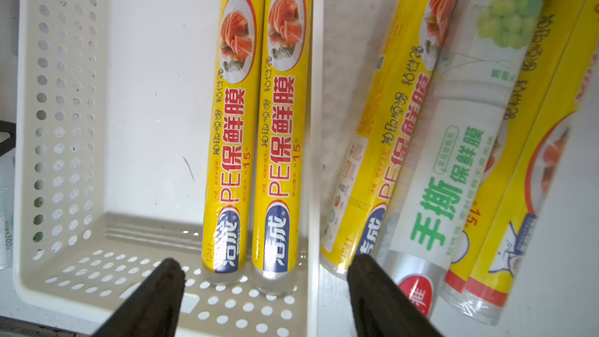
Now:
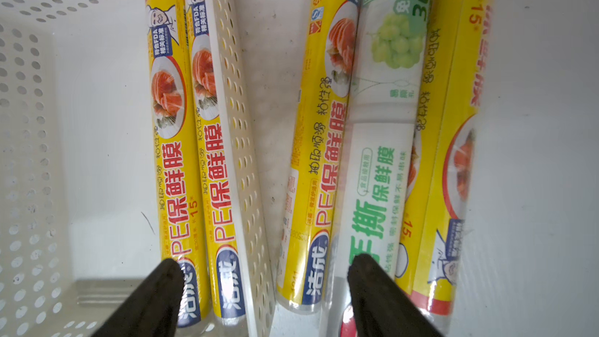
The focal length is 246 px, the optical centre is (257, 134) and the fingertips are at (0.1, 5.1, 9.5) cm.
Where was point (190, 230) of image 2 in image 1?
[240, 180]
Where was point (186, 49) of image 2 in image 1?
out of view
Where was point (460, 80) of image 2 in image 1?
[569, 72]
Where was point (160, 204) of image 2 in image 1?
[214, 149]
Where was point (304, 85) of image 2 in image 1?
[389, 52]
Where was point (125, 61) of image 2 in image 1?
[186, 0]
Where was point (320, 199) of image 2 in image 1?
[387, 171]
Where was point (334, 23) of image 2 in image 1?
out of view
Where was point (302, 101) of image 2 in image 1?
[384, 68]
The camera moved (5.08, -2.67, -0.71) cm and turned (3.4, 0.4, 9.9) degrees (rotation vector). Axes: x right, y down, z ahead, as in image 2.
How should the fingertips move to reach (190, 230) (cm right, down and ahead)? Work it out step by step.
In image 1: (240, 180)
Lens distortion: small
Corrected for the turn = (240, 180) rotated by (-3.4, -0.4, -9.9) degrees = (248, 198)
Parallax in x = 248 − 190 = 58 px
Pixels from centre = 248 − 257 = -9 px
Depth = (focal length × move right − pixels from centre × move ahead) ÷ parallax = (246 × 5.08 − (-9) × (-0.71)) ÷ 58 = (1249.68 − 6.39) ÷ 58 = 1243.29 ÷ 58 = 21.4 cm
Right of the camera ≈ -5.9 cm
Down from the camera ≈ 7.8 cm
From the fingertips = (right, down, depth) − fingertips = (-5.9, 7.8, 21.4) − (0.1, 5.1, 9.5) = (-6.0, 2.7, 11.9) cm
Between the fingers? no
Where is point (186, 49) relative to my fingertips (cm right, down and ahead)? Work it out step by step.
In image 1: out of view, so can't triangulate
Depth by eye ≈ 22.6 cm
Right of the camera ≈ -6.5 cm
Down from the camera ≈ -7.3 cm
From the fingertips = (right, down, depth) − fingertips = (-6.5, -7.3, 22.6) − (0.1, 5.1, 9.5) = (-6.6, -12.4, 13.1) cm
Between the fingers? no
